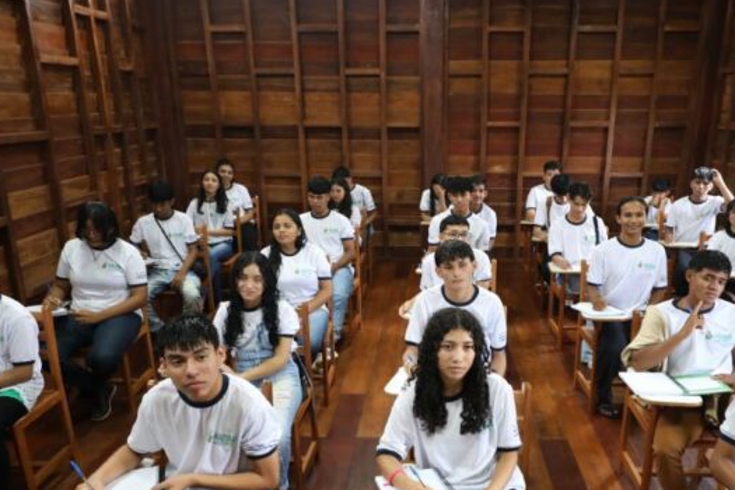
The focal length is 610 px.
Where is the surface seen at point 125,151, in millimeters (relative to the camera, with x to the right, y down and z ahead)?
(-2565, -949, 6993)

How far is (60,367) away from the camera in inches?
155

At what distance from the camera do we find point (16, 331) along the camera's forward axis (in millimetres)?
3296

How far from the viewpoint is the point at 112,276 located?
14.5ft

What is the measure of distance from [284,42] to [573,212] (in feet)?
15.2

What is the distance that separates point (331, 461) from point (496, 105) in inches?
226

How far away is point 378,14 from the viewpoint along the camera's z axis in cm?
788

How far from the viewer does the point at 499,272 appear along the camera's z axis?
7.60m

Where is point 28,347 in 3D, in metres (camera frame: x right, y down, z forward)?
(-1.74, 0.56, 3.31)

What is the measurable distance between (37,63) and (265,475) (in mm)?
4531

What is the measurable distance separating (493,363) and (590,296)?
55.2 inches

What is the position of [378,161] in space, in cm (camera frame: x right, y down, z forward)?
(19, -106, 825)

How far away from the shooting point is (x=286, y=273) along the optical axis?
14.1ft

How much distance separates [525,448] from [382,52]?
6214 mm

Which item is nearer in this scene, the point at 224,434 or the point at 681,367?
the point at 224,434

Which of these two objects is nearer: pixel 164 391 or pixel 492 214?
pixel 164 391

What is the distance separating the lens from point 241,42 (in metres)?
8.14

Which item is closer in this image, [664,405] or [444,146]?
[664,405]

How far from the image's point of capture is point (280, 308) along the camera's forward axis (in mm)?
3386

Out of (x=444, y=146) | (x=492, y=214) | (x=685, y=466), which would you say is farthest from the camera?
(x=444, y=146)

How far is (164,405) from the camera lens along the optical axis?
231cm

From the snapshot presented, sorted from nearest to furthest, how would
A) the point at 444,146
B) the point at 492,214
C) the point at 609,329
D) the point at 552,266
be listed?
the point at 609,329 < the point at 552,266 < the point at 492,214 < the point at 444,146

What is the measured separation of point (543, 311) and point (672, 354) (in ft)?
10.2
